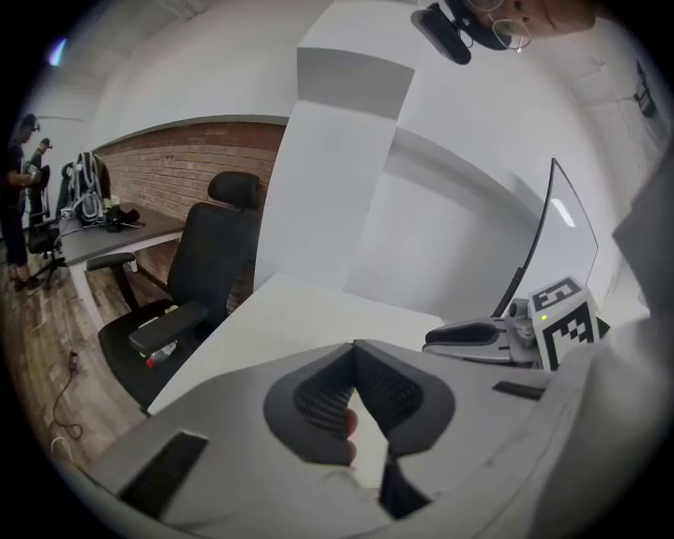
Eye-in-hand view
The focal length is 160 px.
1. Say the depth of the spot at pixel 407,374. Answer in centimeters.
6.1
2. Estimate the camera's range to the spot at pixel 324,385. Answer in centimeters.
7.2
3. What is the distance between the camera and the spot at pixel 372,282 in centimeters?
76.4
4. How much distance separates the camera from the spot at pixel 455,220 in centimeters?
64.8
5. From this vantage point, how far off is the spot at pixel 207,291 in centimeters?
56.6
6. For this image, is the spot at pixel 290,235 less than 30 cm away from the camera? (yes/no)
No.
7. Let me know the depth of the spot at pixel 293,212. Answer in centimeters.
53.3
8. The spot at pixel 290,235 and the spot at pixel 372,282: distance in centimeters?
44.1
